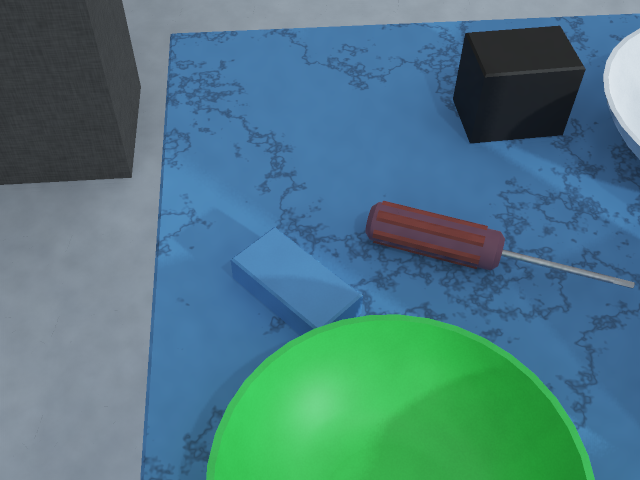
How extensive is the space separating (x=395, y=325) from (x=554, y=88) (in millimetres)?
191

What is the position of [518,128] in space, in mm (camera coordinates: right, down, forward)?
(119, -67, 449)

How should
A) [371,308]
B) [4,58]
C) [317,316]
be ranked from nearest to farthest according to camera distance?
1. [317,316]
2. [371,308]
3. [4,58]

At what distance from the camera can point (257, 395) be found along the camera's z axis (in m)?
0.31

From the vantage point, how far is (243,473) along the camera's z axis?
0.30 metres

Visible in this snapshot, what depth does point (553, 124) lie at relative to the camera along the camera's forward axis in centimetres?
45.1

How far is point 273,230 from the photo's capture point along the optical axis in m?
0.39

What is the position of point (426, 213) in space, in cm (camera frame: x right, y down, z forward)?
(5.6, -1.4, 39.0)

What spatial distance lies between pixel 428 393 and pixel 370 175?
0.496 ft

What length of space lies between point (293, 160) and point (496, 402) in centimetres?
19.4

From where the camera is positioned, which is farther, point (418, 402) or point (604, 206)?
point (604, 206)

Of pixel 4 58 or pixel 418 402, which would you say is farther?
pixel 4 58

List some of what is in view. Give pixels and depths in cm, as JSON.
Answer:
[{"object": "screwdriver", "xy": [453, 240], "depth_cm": 38.1}]

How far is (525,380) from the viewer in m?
0.31

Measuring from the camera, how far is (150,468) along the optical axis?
12.71 inches

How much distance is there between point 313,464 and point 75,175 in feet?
5.03

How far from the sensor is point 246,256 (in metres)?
0.38

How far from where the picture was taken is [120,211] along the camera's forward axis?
5.527 feet
